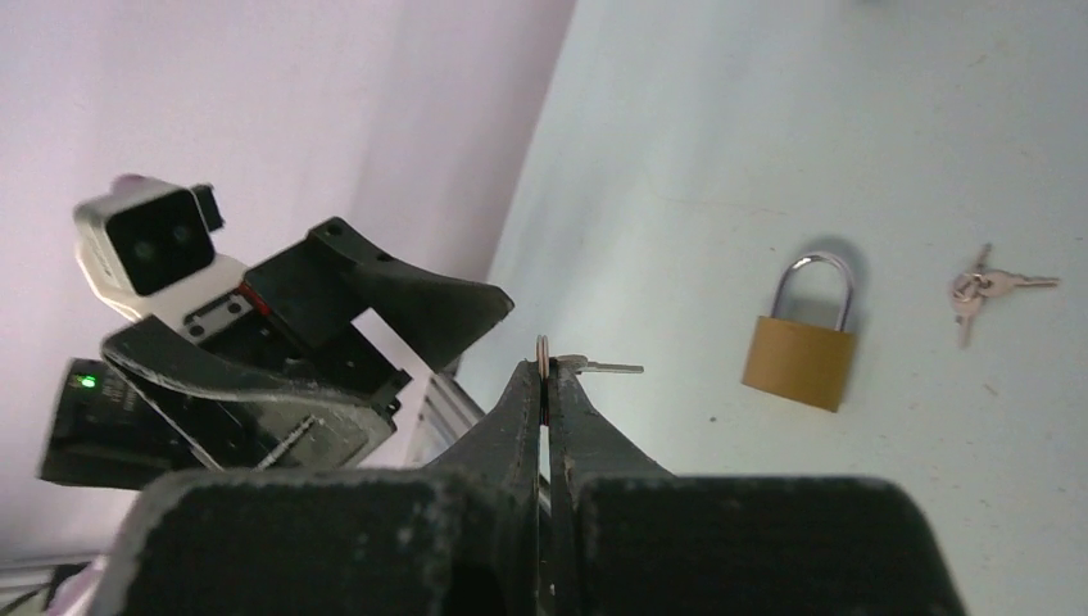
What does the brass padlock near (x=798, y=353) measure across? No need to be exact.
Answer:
To grasp the brass padlock near (x=798, y=353), the gripper must open about 2 inches.
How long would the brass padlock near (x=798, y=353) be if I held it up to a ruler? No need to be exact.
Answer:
The maximum extent of the brass padlock near (x=798, y=353) is roughly 4 inches.
